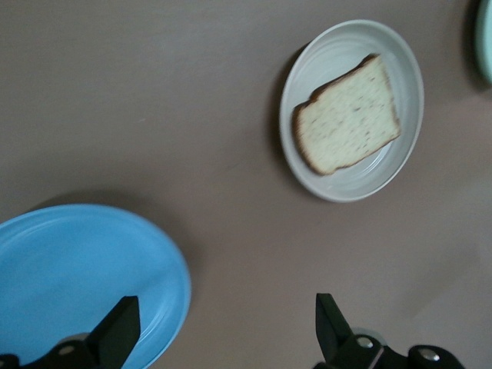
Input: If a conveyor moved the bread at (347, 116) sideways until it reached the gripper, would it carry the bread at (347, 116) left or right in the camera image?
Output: left
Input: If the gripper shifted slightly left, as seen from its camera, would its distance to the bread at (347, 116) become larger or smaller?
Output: larger
